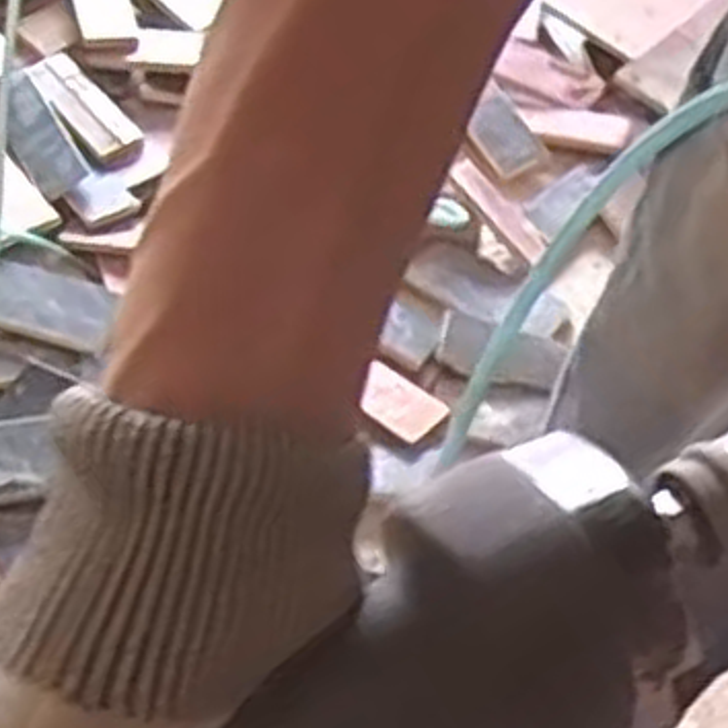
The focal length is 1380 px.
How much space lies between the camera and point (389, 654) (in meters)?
0.28

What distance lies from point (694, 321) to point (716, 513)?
215mm

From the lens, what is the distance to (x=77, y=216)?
1.50 metres

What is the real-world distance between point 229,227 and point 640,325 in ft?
1.01

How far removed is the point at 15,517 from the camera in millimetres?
1243

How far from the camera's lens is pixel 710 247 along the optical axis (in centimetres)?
51.6

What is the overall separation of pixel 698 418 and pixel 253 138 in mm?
310

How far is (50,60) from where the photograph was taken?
1598mm

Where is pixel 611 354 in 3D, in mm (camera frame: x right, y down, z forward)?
(98, -4, 567)

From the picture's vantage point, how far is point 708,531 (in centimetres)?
30.9

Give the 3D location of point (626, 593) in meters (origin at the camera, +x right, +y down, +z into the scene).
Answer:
(0.053, 0.046, 0.286)

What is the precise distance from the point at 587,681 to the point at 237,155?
128 mm

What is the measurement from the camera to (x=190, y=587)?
252 mm

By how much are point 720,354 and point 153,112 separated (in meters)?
1.19

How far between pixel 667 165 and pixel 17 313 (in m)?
0.95

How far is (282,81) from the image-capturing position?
0.891 feet

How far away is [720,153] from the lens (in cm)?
51.4

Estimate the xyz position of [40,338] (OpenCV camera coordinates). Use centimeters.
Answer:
(-32.6, -2.6, 137.1)
